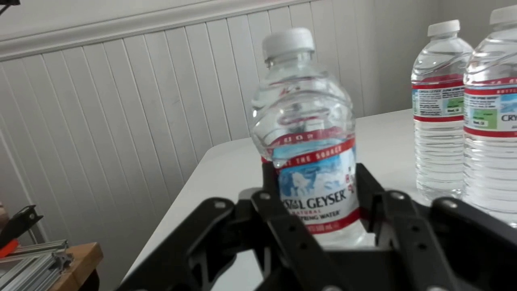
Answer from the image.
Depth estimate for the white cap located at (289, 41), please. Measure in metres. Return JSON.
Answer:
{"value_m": 0.160}
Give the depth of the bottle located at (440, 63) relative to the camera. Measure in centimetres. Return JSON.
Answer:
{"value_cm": 30.5}
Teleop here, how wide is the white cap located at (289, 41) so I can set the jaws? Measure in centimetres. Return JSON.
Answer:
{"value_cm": 1.2}
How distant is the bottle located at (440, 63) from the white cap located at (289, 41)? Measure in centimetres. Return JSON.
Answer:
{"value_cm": 22.6}
